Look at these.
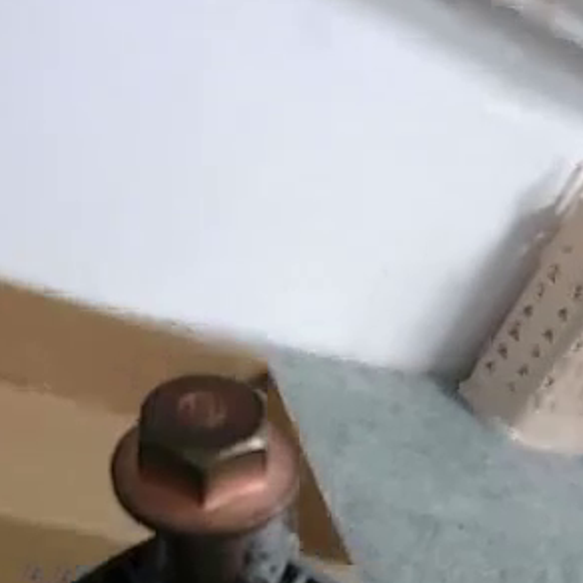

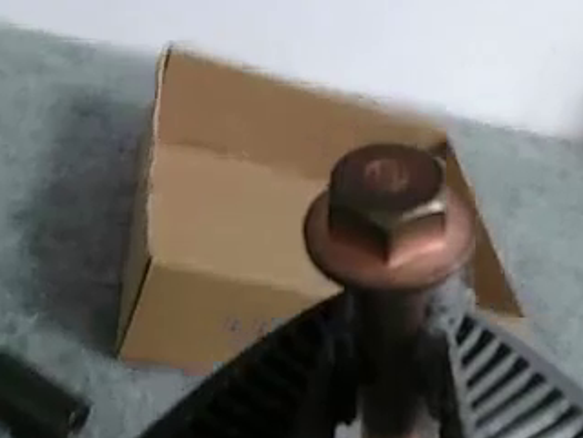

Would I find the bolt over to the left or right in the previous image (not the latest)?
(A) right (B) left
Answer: (B) left
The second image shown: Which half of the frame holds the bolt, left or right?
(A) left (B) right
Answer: (B) right
